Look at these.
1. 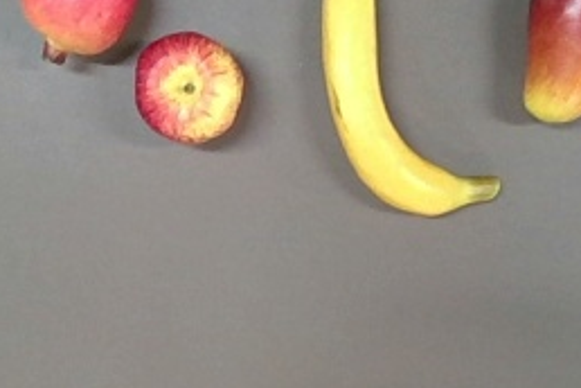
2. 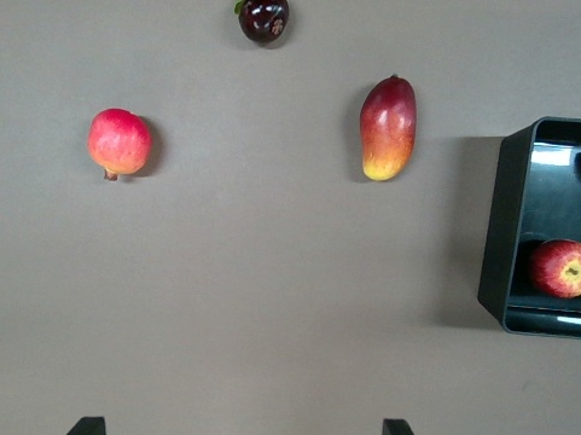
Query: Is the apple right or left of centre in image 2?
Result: right
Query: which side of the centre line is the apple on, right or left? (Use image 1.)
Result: left
